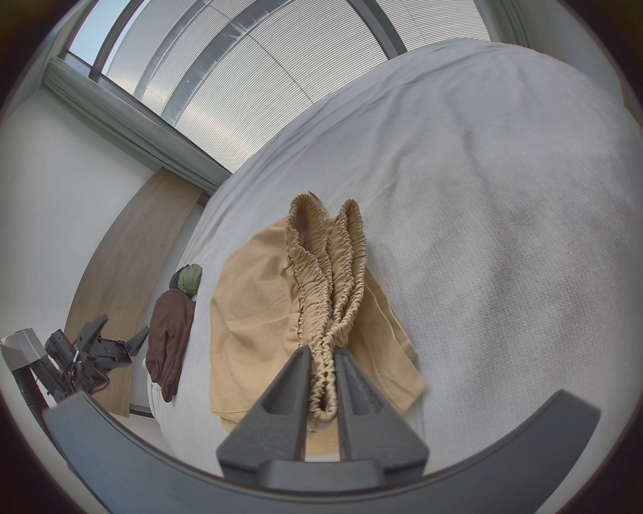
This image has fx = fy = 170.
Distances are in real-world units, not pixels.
Straight-line distance, the point at (x=361, y=296) to the point at (x=373, y=171): 0.167 m.
From the viewpoint of this photo, the point at (x=306, y=170) is 0.318 m away.
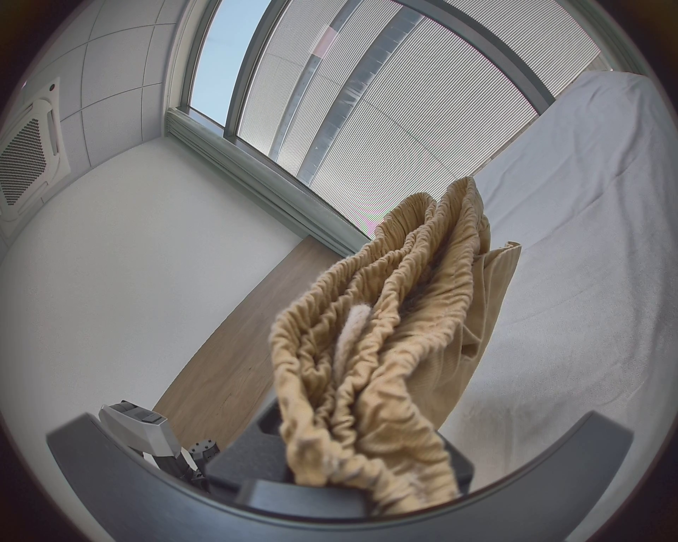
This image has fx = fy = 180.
Straight-line distance, the point at (x=308, y=157) to the point at (x=213, y=366): 1.386 m.
From the viewpoint of this photo, the point at (x=465, y=128) is 0.685 m away.
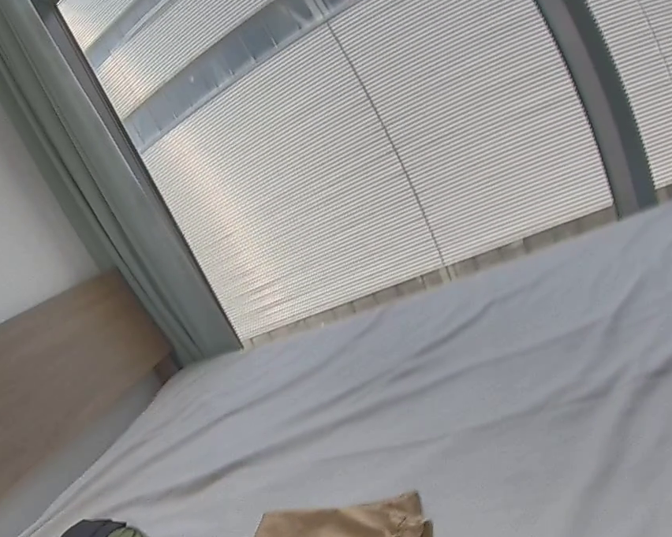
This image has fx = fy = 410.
Straight-line distance, the point at (x=218, y=359) to the point at (x=207, y=311): 0.176 m.
From the viewpoint of this photo, the point at (x=84, y=531) is 0.518 m away.
